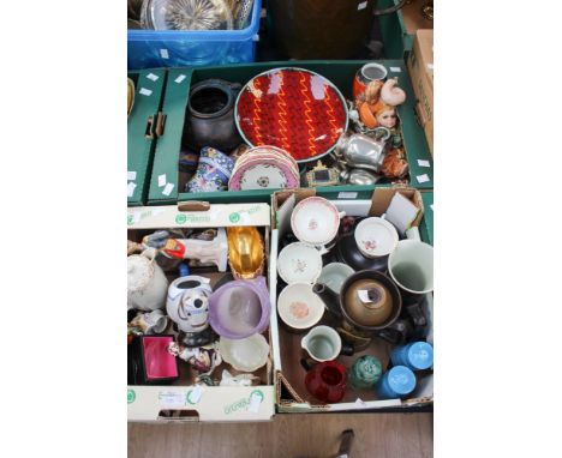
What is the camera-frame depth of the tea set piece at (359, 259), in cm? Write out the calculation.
Opposite edges: (337, 240), (385, 270)
Real span across the view ≈ 18.4 cm
Apparent span = √((385 - 337)² + (270 - 240)²) = 57 px
Focal length ≈ 410 px
Distance from the camera = focal length × real span / apparent span = 410 × 18.4 / 57 = 132.4 cm
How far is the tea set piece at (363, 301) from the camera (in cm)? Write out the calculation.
Opposite edges: (314, 292), (400, 292)
Real span across the view ≈ 21.3 cm
Apparent span = 400 - 314 = 86 px
Distance from the camera = focal length × real span / apparent span = 410 × 21.3 / 86 = 101.5 cm
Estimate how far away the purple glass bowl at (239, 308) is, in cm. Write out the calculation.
Opposite edges: (208, 308), (271, 308)
Real span across the view ≈ 17.6 cm
Apparent span = 271 - 208 = 63 px
Distance from the camera = focal length × real span / apparent span = 410 × 17.6 / 63 = 114.5 cm
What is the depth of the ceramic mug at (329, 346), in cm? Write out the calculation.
Opposite edges: (300, 345), (350, 345)
Real span across the view ≈ 14.9 cm
Apparent span = 350 - 300 = 50 px
Distance from the camera = focal length × real span / apparent span = 410 × 14.9 / 50 = 122.2 cm
